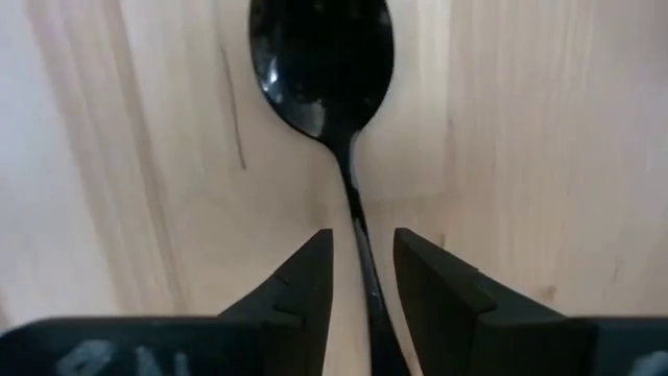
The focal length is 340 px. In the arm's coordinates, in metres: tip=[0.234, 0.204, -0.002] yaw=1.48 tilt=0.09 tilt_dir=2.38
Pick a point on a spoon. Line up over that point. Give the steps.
Spoon: at (320, 40)
Going straight down, the gripper lands at: (359, 226)
Gap right in the picture: about -0.015 m
Gap up in the picture: about 0.062 m
Picture right, in the arm's axes = (cos(yaw), sin(yaw)) = (cos(1.48), sin(1.48)) = (0.091, 0.996)
Picture up, in the arm's axes = (-sin(yaw), cos(yaw)) = (-0.996, 0.091)
Move = gap right * picture right + gap up * picture up = -0.015 * (0.091, 0.996) + 0.062 * (-0.996, 0.091) = (-0.063, -0.009) m
New position = tip + move = (0.234, 0.204) + (-0.063, -0.009) = (0.171, 0.195) m
Length of the move = sqrt((-0.063)^2 + (-0.009)^2) = 0.064 m
Already lined up (within 0.02 m)? 0.064 >= 0.02, so no
